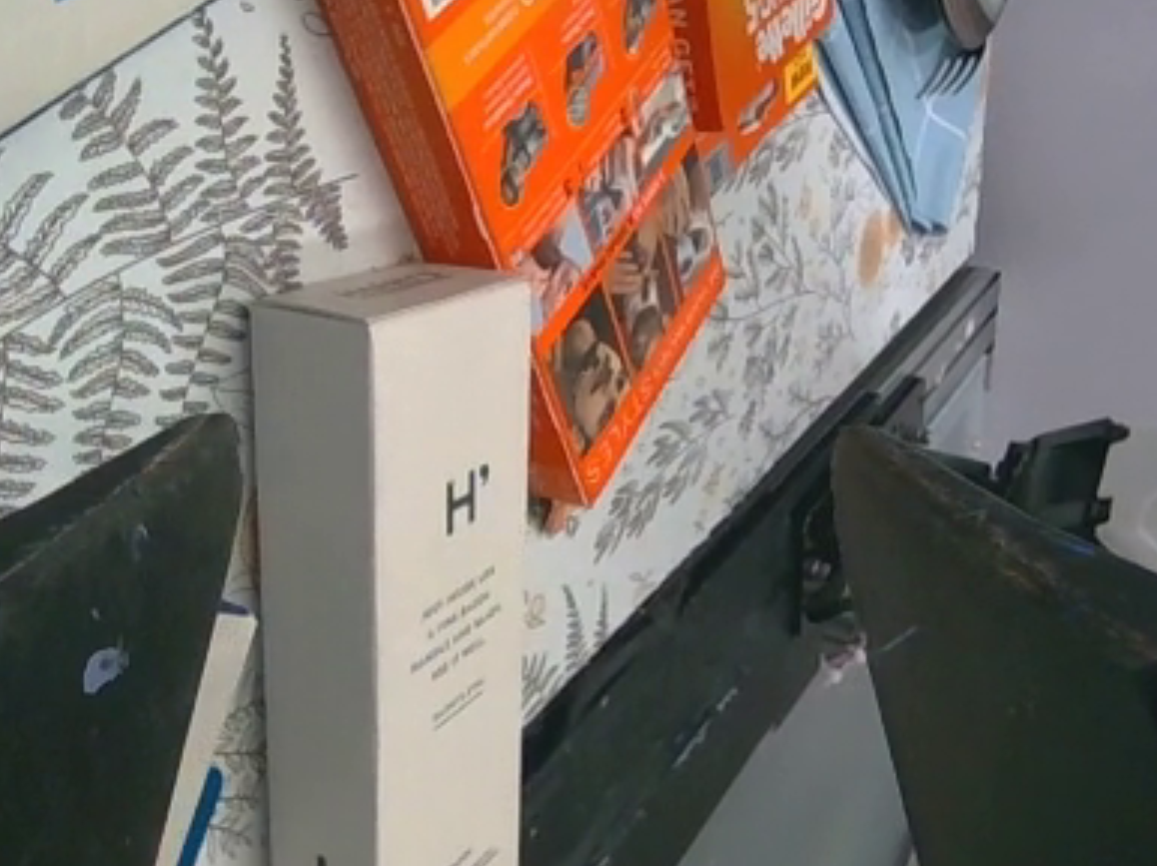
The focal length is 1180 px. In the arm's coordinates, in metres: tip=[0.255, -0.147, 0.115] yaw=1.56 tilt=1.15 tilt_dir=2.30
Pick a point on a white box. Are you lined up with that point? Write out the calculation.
White box: at (391, 376)
Going straight down, the gripper lands at: (37, 345)
Offset right in the picture ~ 0.051 m
Offset up in the picture ~ -0.012 m
Picture right, in the arm's axes = (cos(yaw), sin(yaw)) = (cos(1.56), sin(1.56)) = (0.011, 1.000)
Picture up, in the arm's axes = (-sin(yaw), cos(yaw)) = (-1.000, 0.011)
Move = offset right * picture right + offset up * picture up = 0.051 * (0.011, 1.000) + (-0.012) * (-1.000, 0.011) = (0.013, 0.051) m
Target = tip + move = (0.255, -0.147) + (0.013, 0.051) = (0.268, -0.096) m
Distance to move = sqrt(0.013**2 + 0.051**2) = 0.053 m
Lined up (within 0.02 m)? 0.053 >= 0.02, so no
